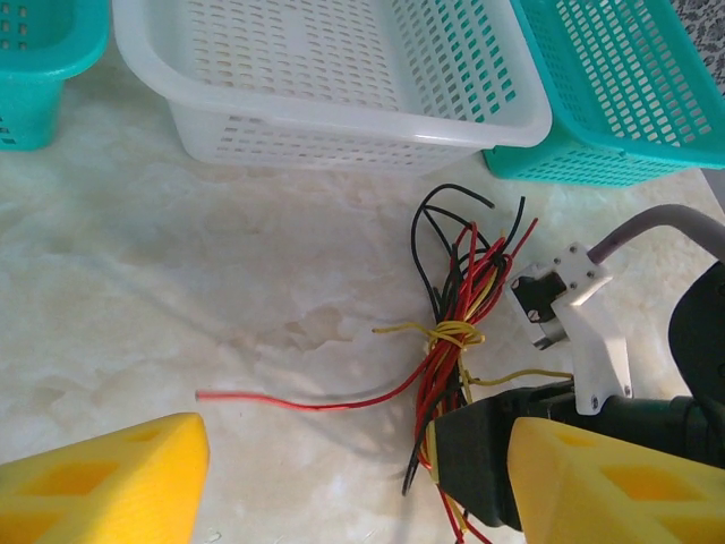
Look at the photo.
Before grasping the white basket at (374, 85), what lateral and vertical alignment move is needed? 0.013 metres right, then 0.051 metres up.
how far do the fingers have to go forward to get to the white basket 0.349 metres.
